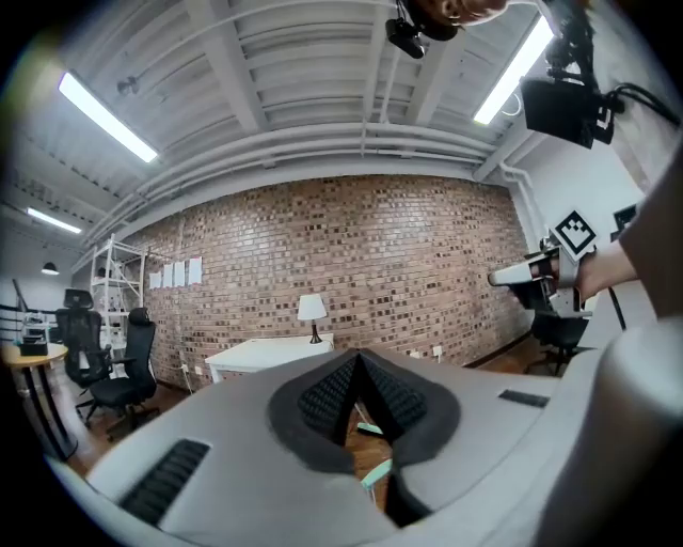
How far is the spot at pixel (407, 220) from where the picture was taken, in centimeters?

153.5

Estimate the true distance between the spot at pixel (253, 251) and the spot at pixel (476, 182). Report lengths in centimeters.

287.0

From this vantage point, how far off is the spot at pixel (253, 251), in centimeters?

141.2

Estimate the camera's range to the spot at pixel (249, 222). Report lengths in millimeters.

1455

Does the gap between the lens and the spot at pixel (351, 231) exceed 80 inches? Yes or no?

No.

